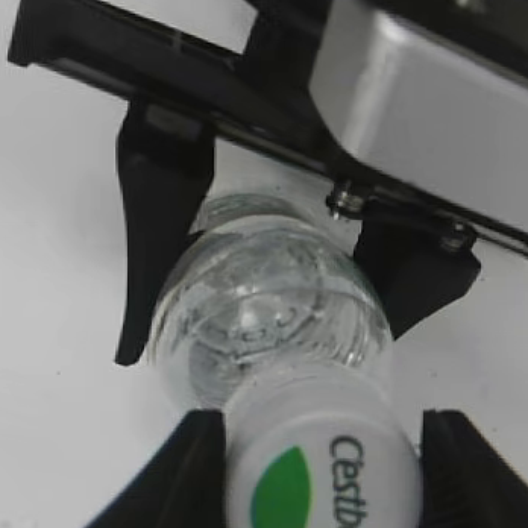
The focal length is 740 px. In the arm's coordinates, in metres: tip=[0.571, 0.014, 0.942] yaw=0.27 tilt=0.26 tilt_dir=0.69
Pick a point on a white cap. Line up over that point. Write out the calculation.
White cap: pixel (319, 495)
Going straight down, the gripper lands at: (326, 469)
Gap right in the image ~ -0.004 m
Gap up in the image ~ 0.002 m
Image right, in the arm's axes = (cos(yaw), sin(yaw)) = (cos(0.27), sin(0.27)) = (0.964, 0.267)
Image up, in the arm's axes = (-sin(yaw), cos(yaw)) = (-0.267, 0.964)
Move = gap right * image right + gap up * image up = -0.004 * (0.964, 0.267) + 0.002 * (-0.267, 0.964) = (-0.004, 0.001) m
Goal = tip + move = (0.571, 0.014) + (-0.004, 0.001) = (0.567, 0.015) m
Distance to move = sqrt((-0.004)**2 + 0.001**2) = 0.004 m
Lined up before the move (within 0.02 m)? 0.004 < 0.02, so yes
